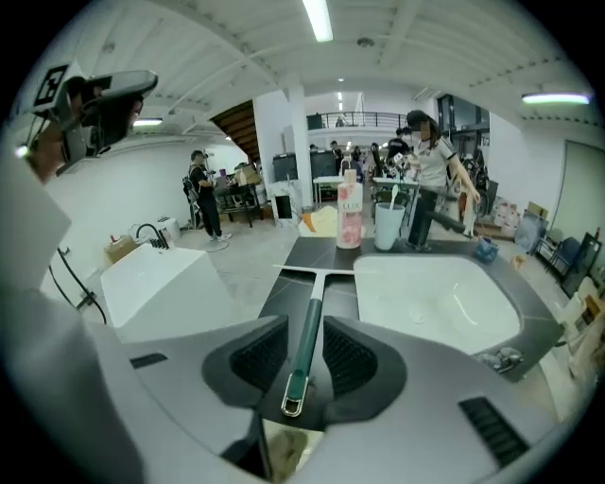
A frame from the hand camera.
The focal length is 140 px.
How much distance separates the camera from the spot at (225, 179)? Roughly is fine.
Somewhere near 3.0 m.

Give the 3D distance separating the spot at (416, 184) and the spot at (184, 279). Roughly is fine.
Best guess: 3.1 m.

what depth is the spot at (347, 253) at
Roughly is fine.
The camera is 0.4 m from the spot at (347, 253).

